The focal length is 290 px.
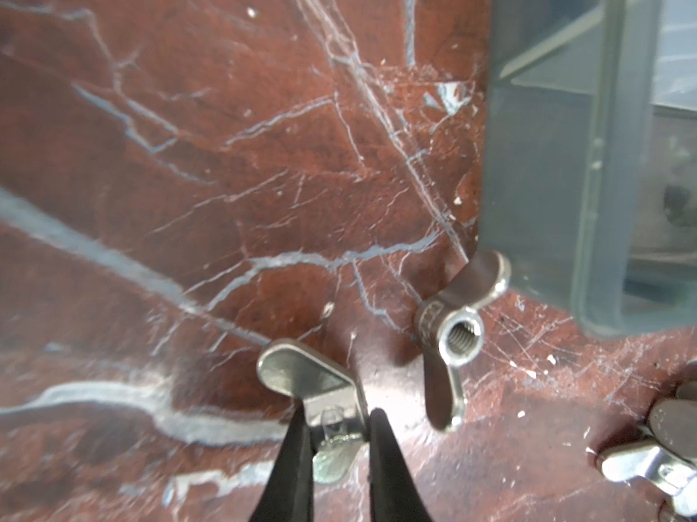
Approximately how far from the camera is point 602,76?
6.0 centimetres

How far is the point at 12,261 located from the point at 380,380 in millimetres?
111

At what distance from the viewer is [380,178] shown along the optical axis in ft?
0.318

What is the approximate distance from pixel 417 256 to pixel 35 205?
0.359ft

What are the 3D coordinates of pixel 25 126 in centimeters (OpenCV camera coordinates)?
(-8.0, -3.1, 7.3)

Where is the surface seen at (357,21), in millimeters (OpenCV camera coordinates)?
(3, -68, 89)

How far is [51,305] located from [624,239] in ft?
0.459

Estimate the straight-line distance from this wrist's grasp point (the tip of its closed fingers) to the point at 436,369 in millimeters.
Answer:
35

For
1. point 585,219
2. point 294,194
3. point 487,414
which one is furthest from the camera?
point 487,414

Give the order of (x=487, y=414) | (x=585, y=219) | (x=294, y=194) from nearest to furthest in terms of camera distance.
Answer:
(x=585, y=219) < (x=294, y=194) < (x=487, y=414)

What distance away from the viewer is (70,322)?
0.265 ft

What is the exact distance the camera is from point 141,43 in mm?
76

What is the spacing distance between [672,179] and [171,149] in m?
0.197

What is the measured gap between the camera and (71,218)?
0.254ft

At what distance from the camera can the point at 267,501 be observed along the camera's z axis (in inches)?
2.37

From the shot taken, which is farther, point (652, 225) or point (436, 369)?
point (652, 225)

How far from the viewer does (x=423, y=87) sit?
9.6 centimetres

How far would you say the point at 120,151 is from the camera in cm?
7.8

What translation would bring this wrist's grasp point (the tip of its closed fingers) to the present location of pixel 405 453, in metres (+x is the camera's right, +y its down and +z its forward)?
(0.023, 0.020, 0.020)

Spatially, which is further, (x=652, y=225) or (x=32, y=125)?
(x=652, y=225)

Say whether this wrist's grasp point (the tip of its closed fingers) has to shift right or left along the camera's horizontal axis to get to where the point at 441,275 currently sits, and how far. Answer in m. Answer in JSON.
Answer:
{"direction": "right", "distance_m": 0.035}

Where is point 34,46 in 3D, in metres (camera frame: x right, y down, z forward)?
(-0.076, -0.049, 0.071)

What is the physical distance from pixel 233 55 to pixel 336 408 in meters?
0.101

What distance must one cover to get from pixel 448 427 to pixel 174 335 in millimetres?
88

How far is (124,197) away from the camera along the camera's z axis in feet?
0.262

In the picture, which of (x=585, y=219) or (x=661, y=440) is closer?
(x=585, y=219)

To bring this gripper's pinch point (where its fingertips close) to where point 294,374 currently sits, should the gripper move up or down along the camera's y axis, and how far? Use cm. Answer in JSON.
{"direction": "up", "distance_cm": 1.8}
